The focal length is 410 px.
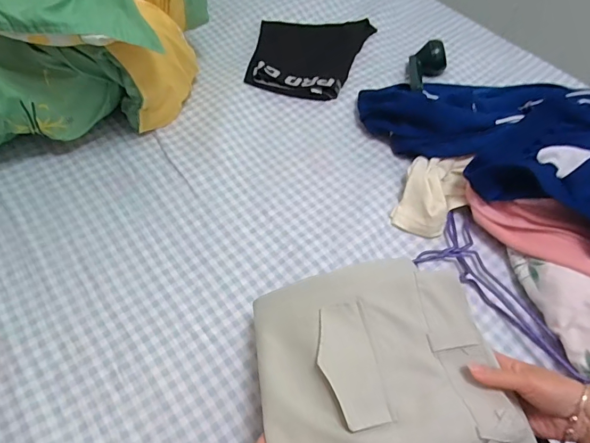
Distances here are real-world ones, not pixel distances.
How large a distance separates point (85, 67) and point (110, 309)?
38.0 cm

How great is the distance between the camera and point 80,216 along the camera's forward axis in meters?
0.68

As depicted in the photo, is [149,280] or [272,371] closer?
[272,371]

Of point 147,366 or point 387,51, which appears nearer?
point 147,366

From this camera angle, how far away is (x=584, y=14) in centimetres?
154.4

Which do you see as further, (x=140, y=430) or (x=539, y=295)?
(x=539, y=295)

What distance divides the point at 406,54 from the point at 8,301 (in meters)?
0.90

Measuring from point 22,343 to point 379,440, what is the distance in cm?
48.9

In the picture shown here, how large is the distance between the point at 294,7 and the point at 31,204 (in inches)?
29.19

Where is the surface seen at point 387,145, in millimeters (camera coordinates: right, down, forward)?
(178, -147, 787)

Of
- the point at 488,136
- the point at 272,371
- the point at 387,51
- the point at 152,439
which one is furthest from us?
the point at 387,51

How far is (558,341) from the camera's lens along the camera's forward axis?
56.5 centimetres

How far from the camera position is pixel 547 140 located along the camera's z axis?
669mm

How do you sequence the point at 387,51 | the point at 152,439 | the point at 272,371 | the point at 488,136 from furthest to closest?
the point at 387,51 → the point at 488,136 → the point at 152,439 → the point at 272,371

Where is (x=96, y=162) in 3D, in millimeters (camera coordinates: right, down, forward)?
(-360, -107, 743)

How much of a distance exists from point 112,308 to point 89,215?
0.18 metres

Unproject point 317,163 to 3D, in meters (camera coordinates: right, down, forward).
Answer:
(0.042, -0.110, 0.771)

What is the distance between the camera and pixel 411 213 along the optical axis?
0.68 m

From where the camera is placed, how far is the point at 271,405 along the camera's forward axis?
1.407 feet

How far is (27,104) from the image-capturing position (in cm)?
62.7

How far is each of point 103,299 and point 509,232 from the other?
63.5 centimetres

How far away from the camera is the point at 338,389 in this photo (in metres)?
0.41

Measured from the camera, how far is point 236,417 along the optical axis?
52.4cm
